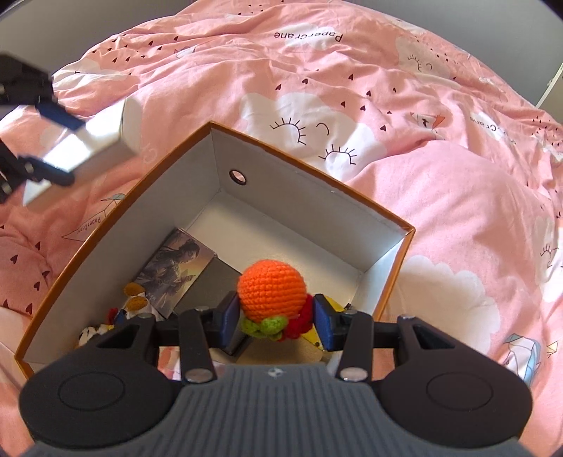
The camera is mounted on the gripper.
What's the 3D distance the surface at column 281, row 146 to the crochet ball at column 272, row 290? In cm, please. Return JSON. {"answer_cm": 27.0}
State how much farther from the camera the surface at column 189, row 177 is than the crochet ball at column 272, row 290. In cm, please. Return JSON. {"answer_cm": 12.6}
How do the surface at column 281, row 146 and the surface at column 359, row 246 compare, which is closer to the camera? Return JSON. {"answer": "surface at column 359, row 246"}
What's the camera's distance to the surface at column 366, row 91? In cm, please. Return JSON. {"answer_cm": 43.6}
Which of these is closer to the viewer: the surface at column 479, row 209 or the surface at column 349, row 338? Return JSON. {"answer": "surface at column 349, row 338"}
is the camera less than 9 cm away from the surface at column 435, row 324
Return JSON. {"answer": false}
